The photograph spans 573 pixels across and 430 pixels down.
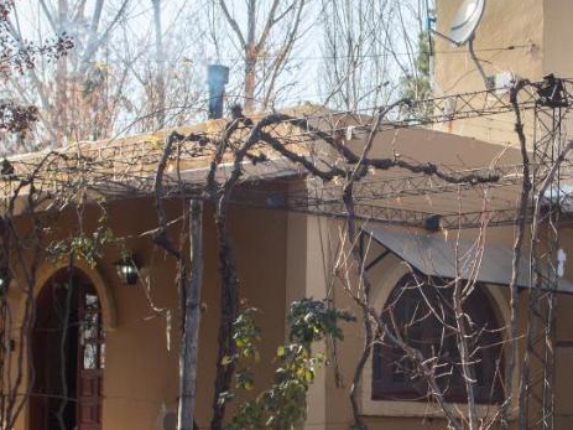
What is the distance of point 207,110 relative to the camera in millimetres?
14716

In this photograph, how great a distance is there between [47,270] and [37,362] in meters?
1.24

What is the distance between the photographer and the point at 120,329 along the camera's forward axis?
14596 mm

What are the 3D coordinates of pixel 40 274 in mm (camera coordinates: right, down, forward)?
(-2364, 579, 14918)

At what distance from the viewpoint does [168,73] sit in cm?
2392

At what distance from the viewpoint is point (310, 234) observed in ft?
43.3

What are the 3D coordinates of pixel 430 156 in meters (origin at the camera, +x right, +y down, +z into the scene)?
(1.32, -0.54, 13.95)

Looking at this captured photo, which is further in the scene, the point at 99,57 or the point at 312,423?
the point at 99,57

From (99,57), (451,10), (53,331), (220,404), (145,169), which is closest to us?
(220,404)

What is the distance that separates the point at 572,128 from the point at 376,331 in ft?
30.0

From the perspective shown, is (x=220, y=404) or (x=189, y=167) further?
(x=189, y=167)

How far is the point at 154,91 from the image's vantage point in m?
23.7

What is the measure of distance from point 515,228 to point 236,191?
364cm

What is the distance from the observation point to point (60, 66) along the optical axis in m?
24.0

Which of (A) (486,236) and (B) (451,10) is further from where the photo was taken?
(B) (451,10)

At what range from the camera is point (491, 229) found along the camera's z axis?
1448cm

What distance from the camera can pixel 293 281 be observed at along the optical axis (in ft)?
43.2

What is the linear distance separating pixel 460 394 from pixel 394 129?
2644mm

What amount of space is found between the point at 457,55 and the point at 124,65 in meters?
7.27

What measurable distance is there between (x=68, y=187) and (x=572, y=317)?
19.2ft

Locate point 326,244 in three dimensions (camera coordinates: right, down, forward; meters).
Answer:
(0.35, 0.26, 13.27)

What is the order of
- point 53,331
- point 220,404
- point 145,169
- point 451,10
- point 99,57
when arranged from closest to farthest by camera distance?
point 220,404 → point 145,169 → point 53,331 → point 451,10 → point 99,57

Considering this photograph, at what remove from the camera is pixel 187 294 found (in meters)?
9.73
